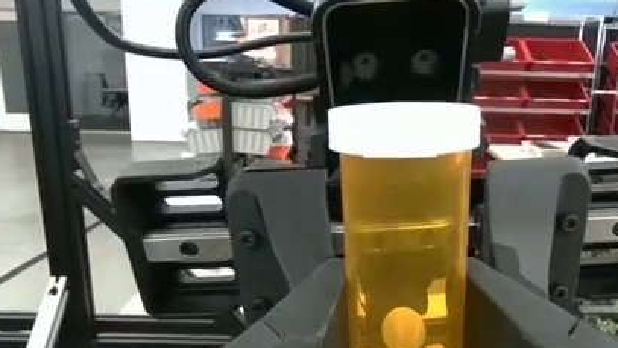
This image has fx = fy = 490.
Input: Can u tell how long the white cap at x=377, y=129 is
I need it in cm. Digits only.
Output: 2.6
